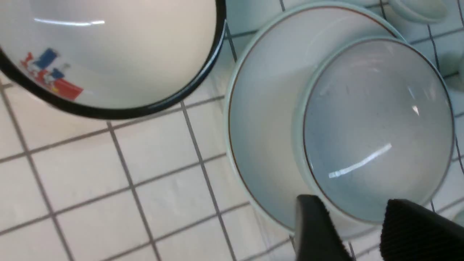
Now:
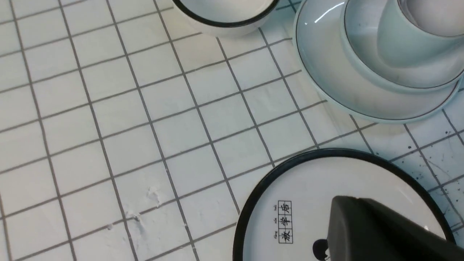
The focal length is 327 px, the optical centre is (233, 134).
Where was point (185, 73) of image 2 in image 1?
[29, 152]
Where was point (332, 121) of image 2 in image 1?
[260, 229]
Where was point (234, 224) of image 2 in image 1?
out of view
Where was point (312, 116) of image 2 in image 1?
[235, 223]
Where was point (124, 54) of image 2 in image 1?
out of view
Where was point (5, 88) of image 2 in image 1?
out of view
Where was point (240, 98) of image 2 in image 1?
[129, 198]
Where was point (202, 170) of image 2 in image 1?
out of view
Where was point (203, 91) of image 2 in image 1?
[64, 188]
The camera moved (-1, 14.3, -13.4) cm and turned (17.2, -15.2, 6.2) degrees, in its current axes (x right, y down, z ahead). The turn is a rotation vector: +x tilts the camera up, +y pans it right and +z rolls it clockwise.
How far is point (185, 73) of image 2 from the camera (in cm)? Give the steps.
Same point in image 1: (29, 152)
Lens distortion: small
Without the rotation = (29, 152) rotated by (-17.2, 15.2, -6.2) degrees = (133, 264)
Disparity in y = 264 - 73 = 191 px
Pixels from centre = 264 - 134 = 130 px
Depth = (focal length * move down - pixels from centre * move ahead) / disparity = (327 * 14.3 - 130 * (-13.4)) / 191 = (4676.1 - (-1742)) / 191 = 6418.1 / 191 = 33.6 cm
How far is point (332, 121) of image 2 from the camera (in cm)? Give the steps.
Same point in image 1: (260, 229)
Lens distortion: small
Without the rotation = (260, 229) rotated by (-17.2, 15.2, -6.2) degrees = (383, 352)
Disparity in y = 352 - 121 = 231 px
Pixels from centre = 352 - 134 = 218 px
Depth = (focal length * move down - pixels from centre * move ahead) / disparity = (327 * 14.3 - 218 * (-13.4)) / 231 = (4676.1 - (-2921.2)) / 231 = 7597.3 / 231 = 32.9 cm
